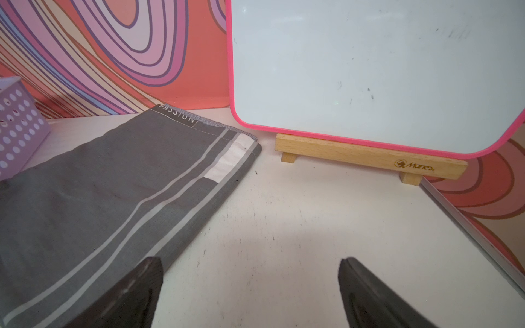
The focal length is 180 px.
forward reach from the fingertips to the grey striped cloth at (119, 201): 9.7 centimeters
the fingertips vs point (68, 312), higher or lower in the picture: Higher
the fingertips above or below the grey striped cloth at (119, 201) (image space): Below
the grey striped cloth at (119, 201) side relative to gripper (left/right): Left
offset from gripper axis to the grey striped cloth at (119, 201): Left: 14.7 centimeters and down: 3.4 centimeters
